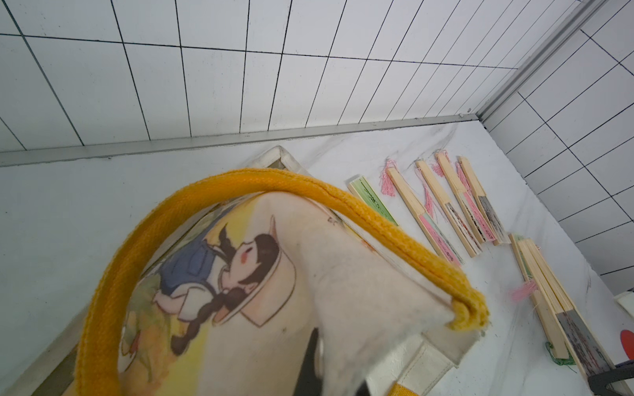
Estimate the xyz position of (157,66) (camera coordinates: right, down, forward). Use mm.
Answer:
(-193, -151, 328)

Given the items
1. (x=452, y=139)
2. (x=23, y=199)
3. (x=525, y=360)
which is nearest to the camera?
(x=23, y=199)

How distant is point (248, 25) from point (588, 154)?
2.597ft

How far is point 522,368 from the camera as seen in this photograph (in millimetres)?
401

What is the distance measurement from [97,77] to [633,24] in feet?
3.104

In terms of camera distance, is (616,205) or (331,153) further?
(616,205)

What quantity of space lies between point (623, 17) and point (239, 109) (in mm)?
801

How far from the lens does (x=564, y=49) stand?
1.990ft

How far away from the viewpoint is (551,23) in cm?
57.2

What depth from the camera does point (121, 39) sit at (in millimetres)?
292

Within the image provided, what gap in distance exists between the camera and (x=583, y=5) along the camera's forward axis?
0.555 meters

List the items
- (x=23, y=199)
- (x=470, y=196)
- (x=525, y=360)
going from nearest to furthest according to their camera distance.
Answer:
(x=23, y=199)
(x=525, y=360)
(x=470, y=196)

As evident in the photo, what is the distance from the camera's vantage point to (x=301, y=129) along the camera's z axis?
509 mm

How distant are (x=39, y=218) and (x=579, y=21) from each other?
102.4 cm

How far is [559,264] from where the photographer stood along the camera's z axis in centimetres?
54.2

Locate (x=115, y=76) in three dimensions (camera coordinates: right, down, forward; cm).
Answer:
(-23.6, -13.5, 31.9)

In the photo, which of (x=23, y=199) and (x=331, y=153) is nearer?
(x=23, y=199)

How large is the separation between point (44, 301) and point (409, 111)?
67.3cm

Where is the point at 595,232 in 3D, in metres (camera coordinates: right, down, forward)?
(0.678, 0.078, 0.616)

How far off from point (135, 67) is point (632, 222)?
3.175 feet

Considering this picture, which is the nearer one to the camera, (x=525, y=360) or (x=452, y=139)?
(x=525, y=360)

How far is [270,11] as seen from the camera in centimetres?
32.6

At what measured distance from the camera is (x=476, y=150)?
65.6cm
